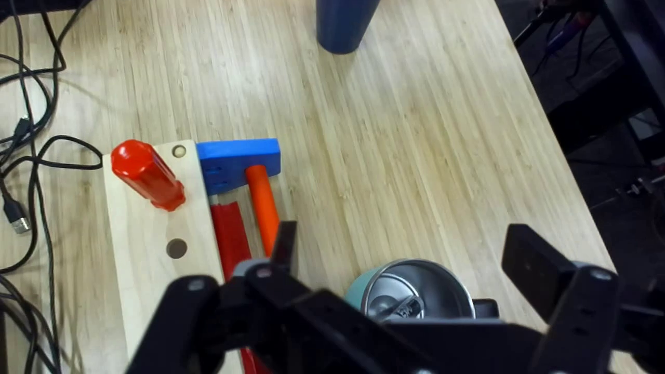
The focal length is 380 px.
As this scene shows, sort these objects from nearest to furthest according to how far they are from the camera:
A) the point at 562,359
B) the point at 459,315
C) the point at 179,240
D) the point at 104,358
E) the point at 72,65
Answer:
1. the point at 562,359
2. the point at 179,240
3. the point at 459,315
4. the point at 104,358
5. the point at 72,65

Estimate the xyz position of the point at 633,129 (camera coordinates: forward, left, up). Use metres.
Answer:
(1.529, -1.206, 0.238)

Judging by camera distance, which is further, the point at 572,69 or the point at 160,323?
the point at 572,69

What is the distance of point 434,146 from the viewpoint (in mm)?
467

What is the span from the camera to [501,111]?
494mm

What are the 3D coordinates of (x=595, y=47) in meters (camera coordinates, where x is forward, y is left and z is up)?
(1.503, -1.037, 0.557)

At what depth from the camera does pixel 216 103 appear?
0.44 m

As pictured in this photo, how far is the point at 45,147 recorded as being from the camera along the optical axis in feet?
1.30

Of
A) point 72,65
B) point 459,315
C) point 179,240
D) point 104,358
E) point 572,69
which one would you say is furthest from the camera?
point 572,69

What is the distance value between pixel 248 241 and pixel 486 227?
0.27 meters

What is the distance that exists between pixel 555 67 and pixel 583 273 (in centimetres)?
163.6

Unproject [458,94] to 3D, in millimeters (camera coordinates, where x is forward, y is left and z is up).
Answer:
(494, -163, 123)

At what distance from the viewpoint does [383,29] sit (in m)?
0.51

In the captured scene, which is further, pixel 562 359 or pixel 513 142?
pixel 513 142

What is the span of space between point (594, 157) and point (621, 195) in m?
1.13

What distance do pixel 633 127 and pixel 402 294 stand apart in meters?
1.67

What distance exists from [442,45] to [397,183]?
0.694ft

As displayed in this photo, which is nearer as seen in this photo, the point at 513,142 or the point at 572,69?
the point at 513,142

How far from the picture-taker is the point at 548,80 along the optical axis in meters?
1.47

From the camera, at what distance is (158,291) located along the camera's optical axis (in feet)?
0.87

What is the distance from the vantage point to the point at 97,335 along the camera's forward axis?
1.173ft

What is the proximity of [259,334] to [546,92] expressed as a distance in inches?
64.40

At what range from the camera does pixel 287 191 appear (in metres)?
0.42
